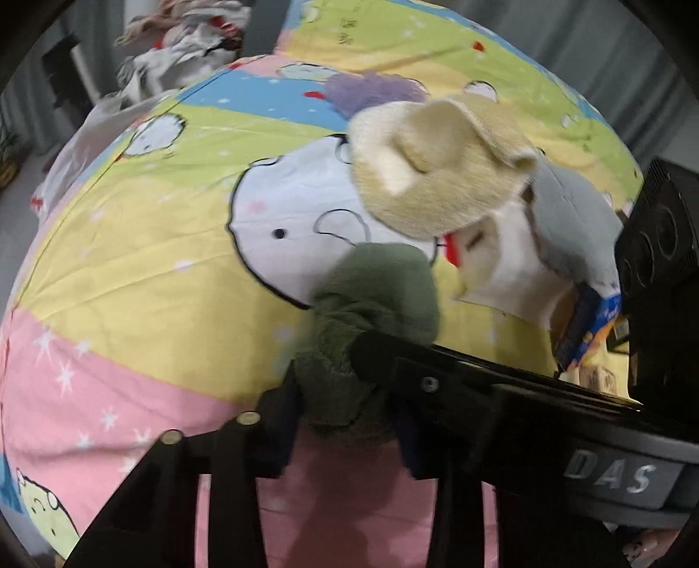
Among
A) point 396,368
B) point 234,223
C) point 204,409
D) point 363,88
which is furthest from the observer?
point 363,88

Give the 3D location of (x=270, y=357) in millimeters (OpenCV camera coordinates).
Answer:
(-36, 27, 121)

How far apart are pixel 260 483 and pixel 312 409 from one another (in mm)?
45

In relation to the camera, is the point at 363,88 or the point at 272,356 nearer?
the point at 272,356

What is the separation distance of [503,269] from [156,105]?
1.130 ft

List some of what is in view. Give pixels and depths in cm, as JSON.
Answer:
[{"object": "white cloth", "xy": [507, 267], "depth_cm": 12.4}, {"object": "purple cloth", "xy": [371, 90], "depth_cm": 21.3}, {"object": "fluffy beige towel", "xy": [433, 175], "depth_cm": 13.4}, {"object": "grey cloth", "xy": [572, 219], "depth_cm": 12.4}, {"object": "crumpled green towel", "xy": [371, 315], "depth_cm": 11.4}, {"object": "cartoon bedspread", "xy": [131, 271], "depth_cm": 11.5}]

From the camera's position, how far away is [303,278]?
0.144 meters

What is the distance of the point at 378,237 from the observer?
17.0 cm

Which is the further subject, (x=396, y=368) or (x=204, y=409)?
(x=204, y=409)

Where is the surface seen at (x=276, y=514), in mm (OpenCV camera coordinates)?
(-31, 94, 86)

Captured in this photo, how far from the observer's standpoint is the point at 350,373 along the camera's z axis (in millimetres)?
94

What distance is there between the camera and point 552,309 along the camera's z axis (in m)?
0.157

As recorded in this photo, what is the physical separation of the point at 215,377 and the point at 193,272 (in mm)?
57

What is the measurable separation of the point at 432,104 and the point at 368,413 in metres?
0.165

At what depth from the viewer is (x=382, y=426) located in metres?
0.095

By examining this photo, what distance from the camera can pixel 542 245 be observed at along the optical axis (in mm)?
127

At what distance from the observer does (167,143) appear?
0.524 ft

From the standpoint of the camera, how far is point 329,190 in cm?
17.7
